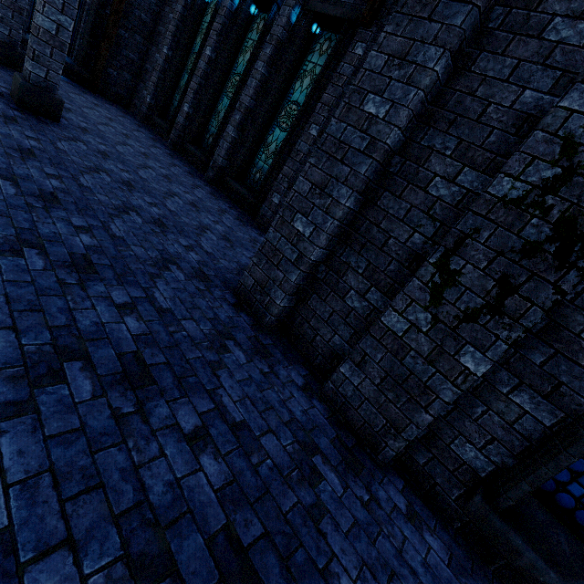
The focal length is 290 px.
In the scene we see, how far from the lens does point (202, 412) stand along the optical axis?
2.38 meters

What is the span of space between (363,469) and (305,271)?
7.27ft

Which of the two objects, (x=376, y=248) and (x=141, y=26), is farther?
(x=141, y=26)

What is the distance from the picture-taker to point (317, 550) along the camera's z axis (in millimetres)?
1979

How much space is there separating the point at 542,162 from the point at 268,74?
8.87 m

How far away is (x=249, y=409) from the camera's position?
268 cm

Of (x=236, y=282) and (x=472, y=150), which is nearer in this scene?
(x=472, y=150)

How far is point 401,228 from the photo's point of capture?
3232mm

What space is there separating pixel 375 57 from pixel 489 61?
1105mm

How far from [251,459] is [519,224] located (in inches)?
113

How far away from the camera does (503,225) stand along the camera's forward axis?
2.46 m

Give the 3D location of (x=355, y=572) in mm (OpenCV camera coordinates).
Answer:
(434, 1920, 1998)

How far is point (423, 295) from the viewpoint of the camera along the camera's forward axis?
9.22ft

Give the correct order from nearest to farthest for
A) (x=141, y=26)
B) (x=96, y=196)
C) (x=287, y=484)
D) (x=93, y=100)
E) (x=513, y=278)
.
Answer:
(x=287, y=484) < (x=513, y=278) < (x=96, y=196) < (x=93, y=100) < (x=141, y=26)

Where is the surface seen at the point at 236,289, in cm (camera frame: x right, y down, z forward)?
(-81, -3, 430)

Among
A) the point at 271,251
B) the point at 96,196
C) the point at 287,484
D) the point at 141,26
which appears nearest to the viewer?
the point at 287,484

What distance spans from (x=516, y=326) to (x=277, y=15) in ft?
33.7

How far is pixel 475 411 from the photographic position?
2.78m

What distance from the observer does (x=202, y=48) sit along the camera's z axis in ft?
35.0

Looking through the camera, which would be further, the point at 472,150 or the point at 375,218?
the point at 375,218

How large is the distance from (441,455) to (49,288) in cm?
402

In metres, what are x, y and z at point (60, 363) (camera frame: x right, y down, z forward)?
(-1.64, 0.51, 2.08)

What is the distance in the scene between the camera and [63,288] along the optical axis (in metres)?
2.65
